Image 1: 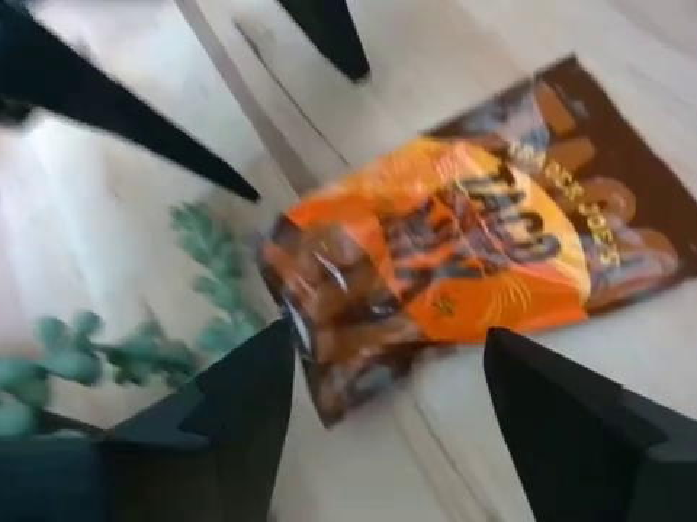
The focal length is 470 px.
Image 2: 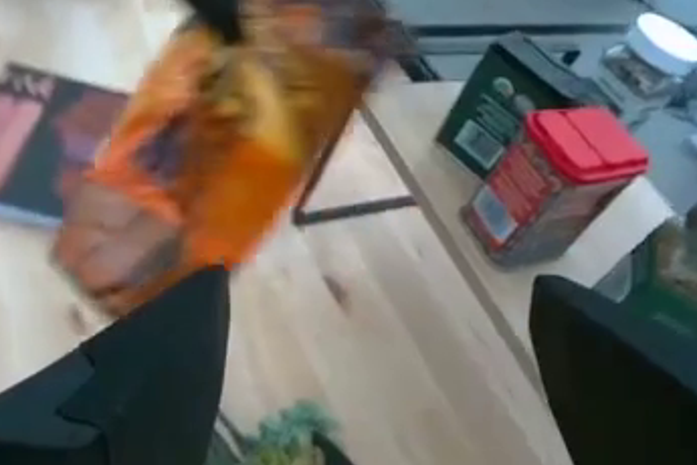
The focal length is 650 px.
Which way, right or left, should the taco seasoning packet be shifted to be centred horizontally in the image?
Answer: right
